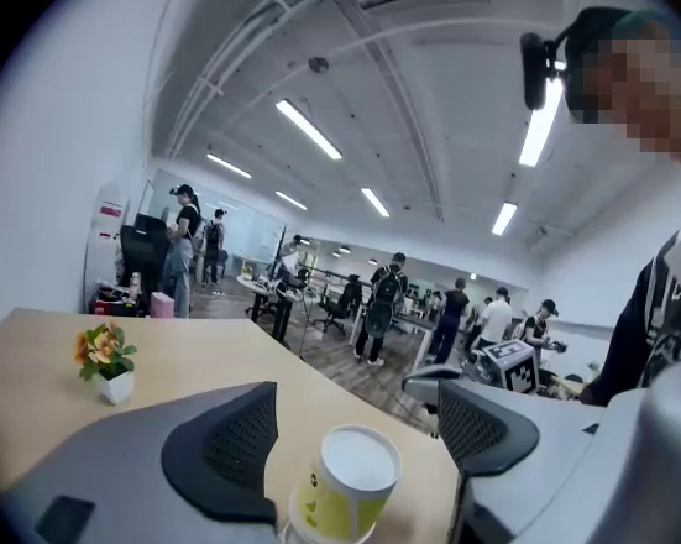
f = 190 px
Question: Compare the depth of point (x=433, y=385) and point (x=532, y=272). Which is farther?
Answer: point (x=532, y=272)

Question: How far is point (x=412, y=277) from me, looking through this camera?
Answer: 530 centimetres

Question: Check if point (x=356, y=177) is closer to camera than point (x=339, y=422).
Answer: no

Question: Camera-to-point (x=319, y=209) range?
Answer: 626 centimetres

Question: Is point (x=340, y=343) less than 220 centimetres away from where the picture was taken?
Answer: no

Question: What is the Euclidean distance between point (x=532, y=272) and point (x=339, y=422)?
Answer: 580 centimetres

